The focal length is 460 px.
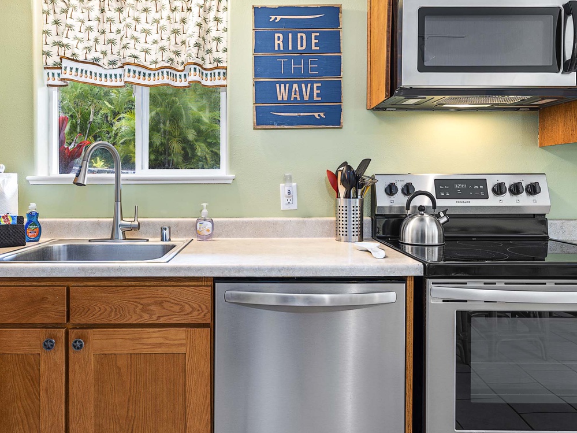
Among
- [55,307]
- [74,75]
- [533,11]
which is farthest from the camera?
[74,75]

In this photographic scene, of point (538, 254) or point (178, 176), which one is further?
point (178, 176)

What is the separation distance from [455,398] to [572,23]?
52.4 inches

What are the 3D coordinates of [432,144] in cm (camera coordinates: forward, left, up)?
(218, -66, 34)

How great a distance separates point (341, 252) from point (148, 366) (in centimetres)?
76

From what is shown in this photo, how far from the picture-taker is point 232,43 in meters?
2.08

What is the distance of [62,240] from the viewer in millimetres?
1951

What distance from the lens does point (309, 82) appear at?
210 centimetres

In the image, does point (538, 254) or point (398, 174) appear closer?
point (538, 254)

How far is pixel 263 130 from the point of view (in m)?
2.13

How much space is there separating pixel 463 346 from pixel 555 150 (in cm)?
123

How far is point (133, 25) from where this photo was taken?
2.03 meters

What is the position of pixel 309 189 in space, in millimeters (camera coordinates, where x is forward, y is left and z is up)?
(2157, -93, 125)

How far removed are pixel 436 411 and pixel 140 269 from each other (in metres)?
1.00

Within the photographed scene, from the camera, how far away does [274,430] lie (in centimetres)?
145

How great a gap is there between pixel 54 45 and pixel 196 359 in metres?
1.56

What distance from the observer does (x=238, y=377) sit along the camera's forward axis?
1.44 m

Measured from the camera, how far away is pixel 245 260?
152 cm

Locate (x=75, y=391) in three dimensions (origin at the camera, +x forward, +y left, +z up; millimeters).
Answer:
(1405, 656, -537)

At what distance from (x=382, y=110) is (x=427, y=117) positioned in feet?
0.70

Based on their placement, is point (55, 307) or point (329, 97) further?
point (329, 97)

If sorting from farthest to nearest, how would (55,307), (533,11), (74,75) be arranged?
1. (74,75)
2. (533,11)
3. (55,307)

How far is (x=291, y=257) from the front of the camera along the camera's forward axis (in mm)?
1593
